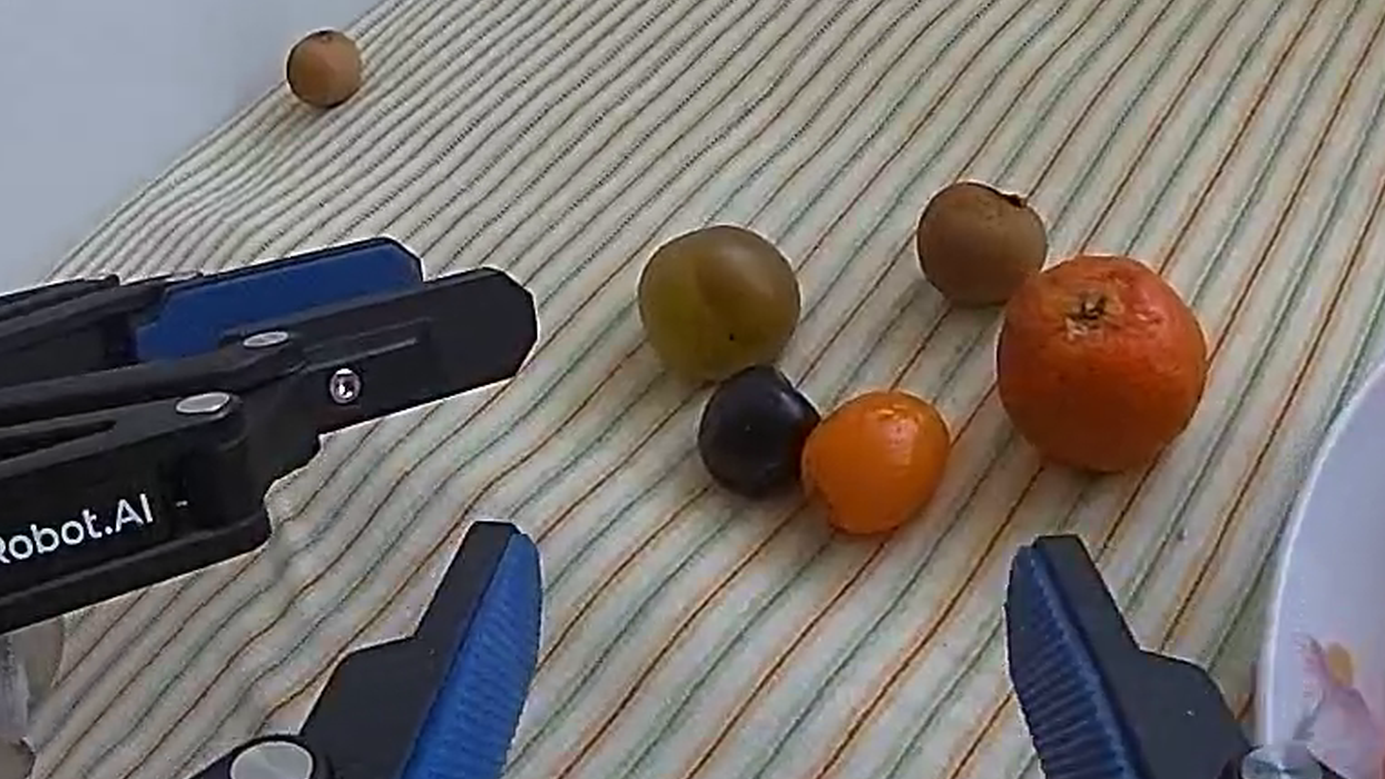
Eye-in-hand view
(1) Considering only the image's vertical axis, to reach the lone brown fruit at pixel (x=325, y=66), which way does the floral plate at pixel (x=1338, y=543) need to move?
Solution: Up
(2) To end up at the small mandarin, should the floral plate at pixel (x=1338, y=543) be nudged left or right?
Solution: Left
(3) To end up at the floral plate at pixel (x=1338, y=543), should the green pear-like fruit at pixel (x=716, y=302) be nudged left or right?
Solution: Right
(4) i want the lone brown fruit at pixel (x=325, y=66) where the green pear-like fruit at pixel (x=716, y=302) is. how far left/right, up/down and forward/back in camera terms? [millimetres]
Solution: 133 millimetres to the right, then 74 millimetres down, then 113 millimetres back
(5) For a robot that picked up the dark plum, which way would it carry it to reach the lone brown fruit at pixel (x=325, y=66), left or right in the frame?
Solution: Left
(6) Do you think the small mandarin is too wide for the gripper fingers if they open to 15 millimetres?
Solution: Yep
